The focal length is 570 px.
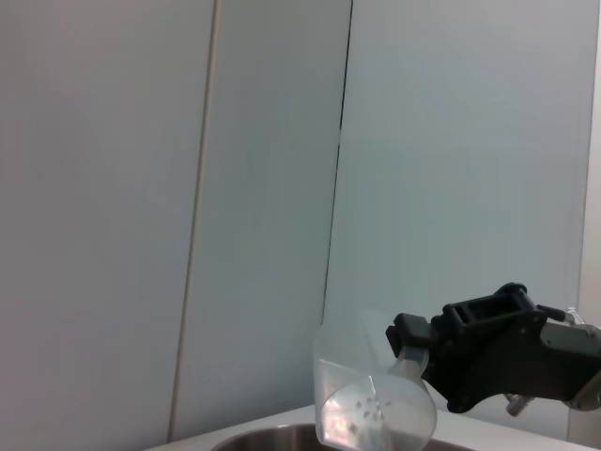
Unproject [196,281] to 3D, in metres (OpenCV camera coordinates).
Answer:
(-0.114, 0.063, 0.672)

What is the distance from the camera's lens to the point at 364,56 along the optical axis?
99.0cm

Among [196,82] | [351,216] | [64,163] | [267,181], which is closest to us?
[64,163]

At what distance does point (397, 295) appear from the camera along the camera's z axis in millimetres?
924

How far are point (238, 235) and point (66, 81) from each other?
306mm

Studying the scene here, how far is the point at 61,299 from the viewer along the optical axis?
0.508 m

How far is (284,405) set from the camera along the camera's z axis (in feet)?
2.883

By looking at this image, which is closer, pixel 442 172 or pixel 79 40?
pixel 79 40

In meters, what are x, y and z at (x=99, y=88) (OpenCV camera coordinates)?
(-0.178, -0.127, 0.528)

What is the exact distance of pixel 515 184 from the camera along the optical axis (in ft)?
2.766

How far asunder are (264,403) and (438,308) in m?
0.301

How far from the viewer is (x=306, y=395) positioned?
3.123 feet

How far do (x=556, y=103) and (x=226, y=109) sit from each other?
474mm

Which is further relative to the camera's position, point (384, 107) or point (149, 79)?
point (384, 107)

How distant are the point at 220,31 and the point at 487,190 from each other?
455 mm

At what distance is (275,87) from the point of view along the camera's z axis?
0.796 meters

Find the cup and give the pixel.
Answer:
(371,399)

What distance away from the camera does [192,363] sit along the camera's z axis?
2.210 feet
